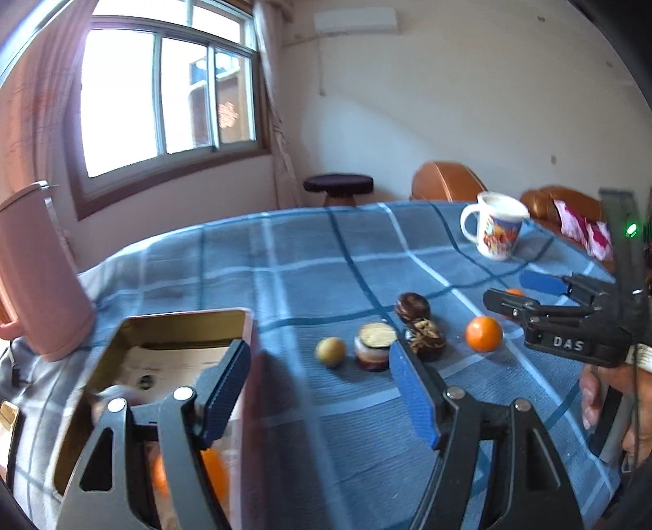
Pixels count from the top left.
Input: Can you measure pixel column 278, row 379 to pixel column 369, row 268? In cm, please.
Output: It comes to 20.3 cm.
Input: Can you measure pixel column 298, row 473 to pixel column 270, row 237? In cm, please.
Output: It comes to 30.5 cm.
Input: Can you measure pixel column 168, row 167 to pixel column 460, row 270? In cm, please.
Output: It comes to 145.8 cm.
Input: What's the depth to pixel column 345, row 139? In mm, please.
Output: It's 2150 mm away.
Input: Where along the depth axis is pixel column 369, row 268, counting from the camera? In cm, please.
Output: 33.7 cm or so.
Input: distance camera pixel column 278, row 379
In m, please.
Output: 0.193 m from the camera.
